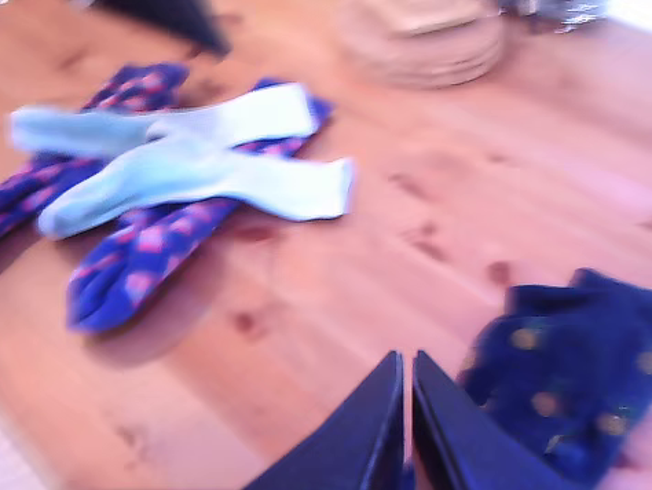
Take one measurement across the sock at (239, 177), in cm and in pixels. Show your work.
Actual size: about 21.1 cm
Edges: (69, 190), (350, 169)
Size in the image = sqrt((350 - 69)^2 + (190 - 169)^2) = 282 px
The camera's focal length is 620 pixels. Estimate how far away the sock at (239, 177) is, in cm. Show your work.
Depth = focal length * actual size / size in the image = 620 * 21.1 / 282 = 46.4 cm
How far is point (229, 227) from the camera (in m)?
0.48
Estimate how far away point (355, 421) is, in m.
0.10
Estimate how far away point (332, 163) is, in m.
0.55
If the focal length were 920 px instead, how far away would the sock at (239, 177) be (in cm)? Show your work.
Depth = focal length * actual size / size in the image = 920 * 21.1 / 282 = 68.8 cm
